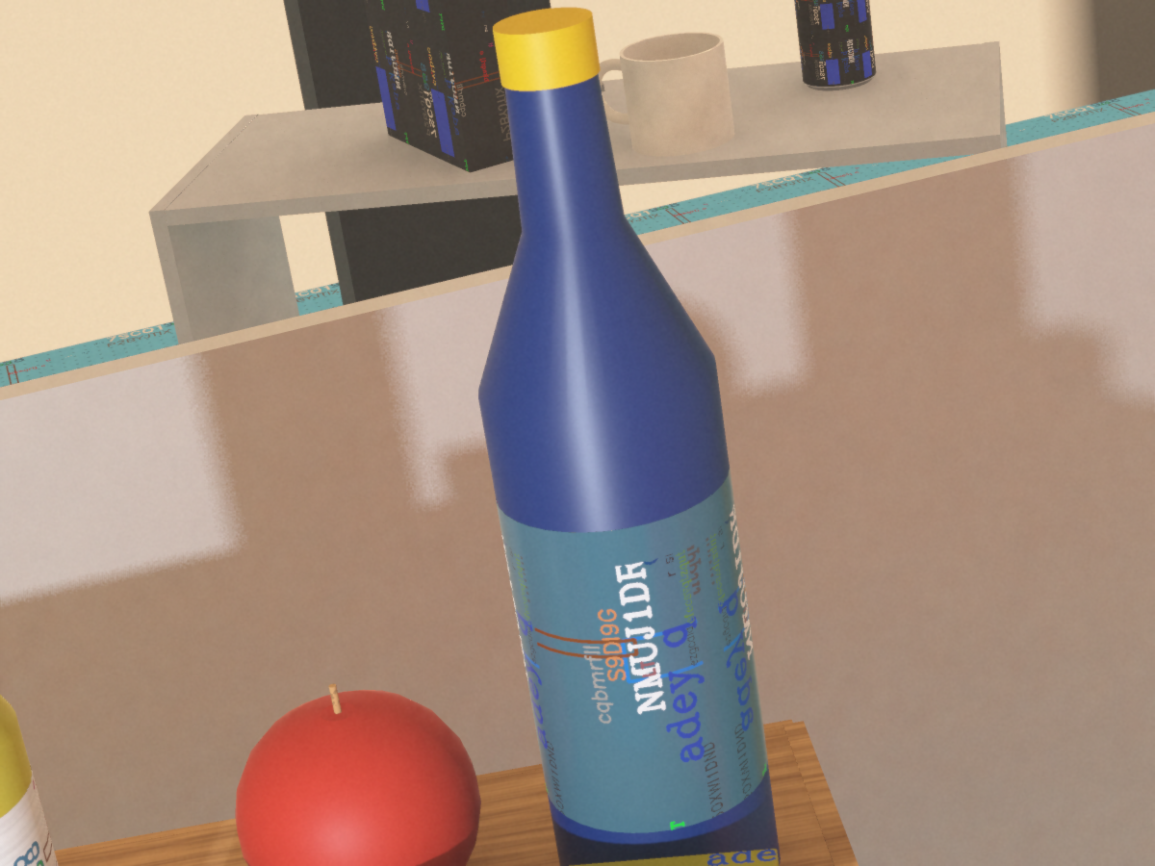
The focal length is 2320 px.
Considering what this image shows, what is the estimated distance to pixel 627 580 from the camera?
720mm

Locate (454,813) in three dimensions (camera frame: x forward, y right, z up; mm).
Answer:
(775, -41, -127)

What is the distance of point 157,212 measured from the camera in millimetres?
2030

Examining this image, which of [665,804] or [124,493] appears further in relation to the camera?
[124,493]

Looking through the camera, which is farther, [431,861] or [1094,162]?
[1094,162]

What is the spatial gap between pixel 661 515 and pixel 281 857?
17.6 centimetres

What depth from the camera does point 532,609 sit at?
0.741 meters

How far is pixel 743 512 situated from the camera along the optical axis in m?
1.358

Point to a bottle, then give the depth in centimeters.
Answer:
[615,496], 70.9 centimeters

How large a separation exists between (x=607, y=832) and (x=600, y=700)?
51mm

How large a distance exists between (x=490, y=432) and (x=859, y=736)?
76.3cm

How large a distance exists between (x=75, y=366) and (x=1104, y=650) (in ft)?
13.120

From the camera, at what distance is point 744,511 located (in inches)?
53.46

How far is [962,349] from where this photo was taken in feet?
4.476

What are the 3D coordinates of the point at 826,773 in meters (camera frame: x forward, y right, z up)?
(1.439, 0.154, -0.211)

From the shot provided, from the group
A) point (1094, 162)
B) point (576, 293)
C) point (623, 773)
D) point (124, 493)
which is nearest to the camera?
point (576, 293)

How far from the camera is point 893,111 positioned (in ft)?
6.516

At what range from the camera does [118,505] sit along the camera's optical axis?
1.242m
